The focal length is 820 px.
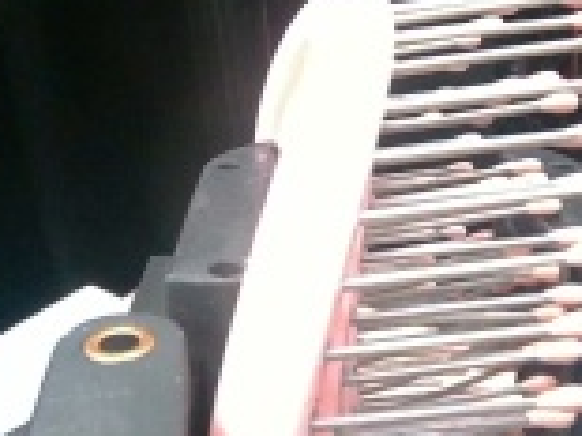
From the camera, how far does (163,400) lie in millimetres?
68

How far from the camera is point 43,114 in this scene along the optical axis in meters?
1.300

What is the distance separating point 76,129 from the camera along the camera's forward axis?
1345 mm

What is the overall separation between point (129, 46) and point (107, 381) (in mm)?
1361

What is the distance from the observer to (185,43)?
1445 millimetres

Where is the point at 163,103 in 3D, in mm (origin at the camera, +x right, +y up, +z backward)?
(-225, 205, -1448)

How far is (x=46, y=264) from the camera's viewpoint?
4.514ft

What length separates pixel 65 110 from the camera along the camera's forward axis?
1321mm

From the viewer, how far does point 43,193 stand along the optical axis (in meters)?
1.337

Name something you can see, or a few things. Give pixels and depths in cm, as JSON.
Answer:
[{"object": "brush", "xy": [313, 272], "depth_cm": 7.2}]

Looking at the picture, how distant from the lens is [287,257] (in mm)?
72

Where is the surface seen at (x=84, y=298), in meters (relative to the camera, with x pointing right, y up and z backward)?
(-0.138, -0.053, -0.559)
